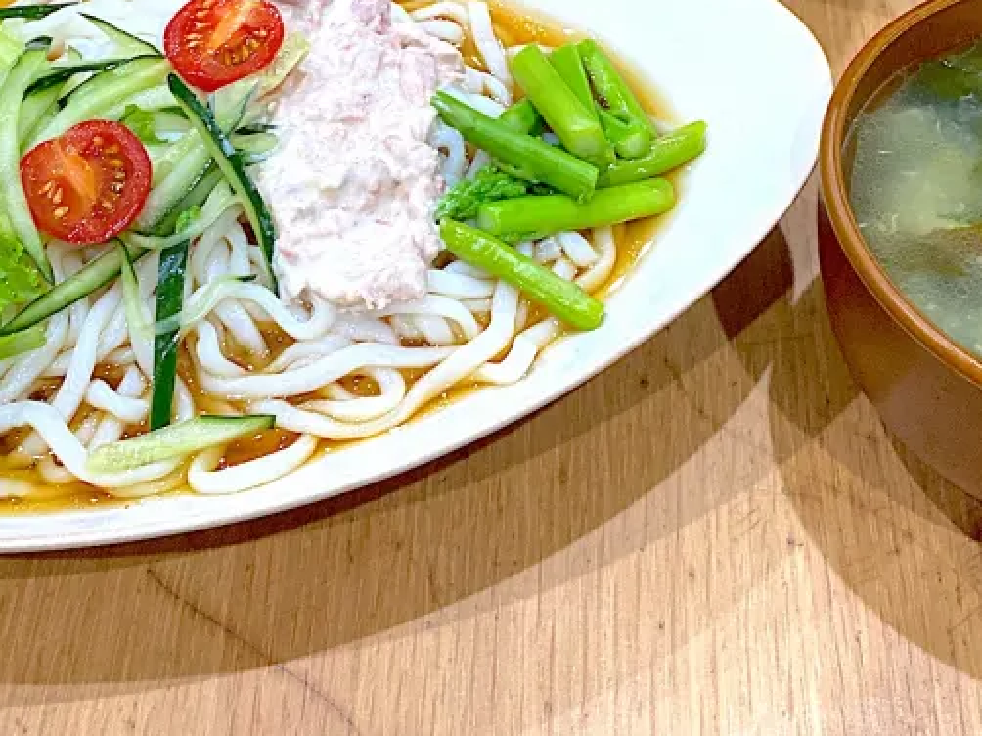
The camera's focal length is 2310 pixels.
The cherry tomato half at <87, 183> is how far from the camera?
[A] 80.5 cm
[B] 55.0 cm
B
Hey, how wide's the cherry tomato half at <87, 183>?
2.7 cm
